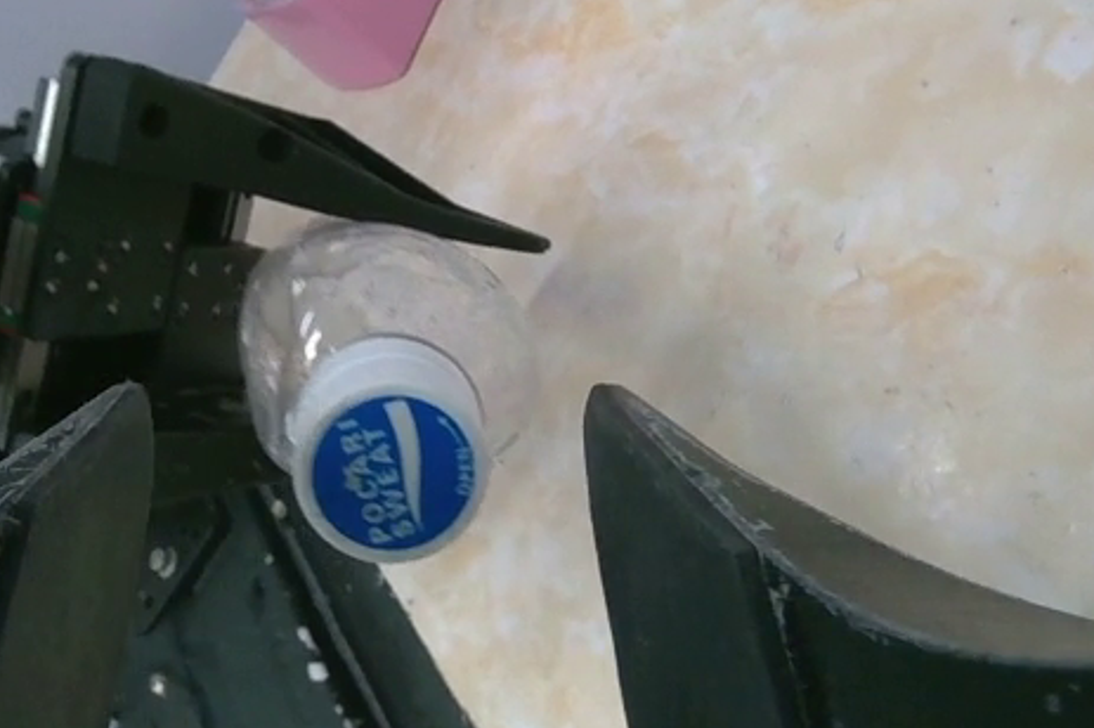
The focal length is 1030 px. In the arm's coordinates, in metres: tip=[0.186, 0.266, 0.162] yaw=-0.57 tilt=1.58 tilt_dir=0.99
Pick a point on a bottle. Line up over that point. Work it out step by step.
Bottle: pixel (336, 369)
Where the gripper would land: (372, 406)
Gap right in the image: about -0.008 m
Gap up in the image: about 0.010 m
Image right, in the arm's axes = (cos(yaw), sin(yaw)) = (cos(-0.57), sin(-0.57)) = (0.842, -0.540)
Image up, in the arm's axes = (-sin(yaw), cos(yaw)) = (0.540, 0.842)
Move = gap right * image right + gap up * image up = -0.008 * (0.842, -0.540) + 0.010 * (0.540, 0.842) = (-0.001, 0.013) m
Goal = tip + move = (0.186, 0.266) + (-0.001, 0.013) = (0.185, 0.279) m
Length of the move = sqrt((-0.001)^2 + 0.013^2) = 0.013 m
Lined up to begin with (within 0.02 m)? 0.013 < 0.02, so yes
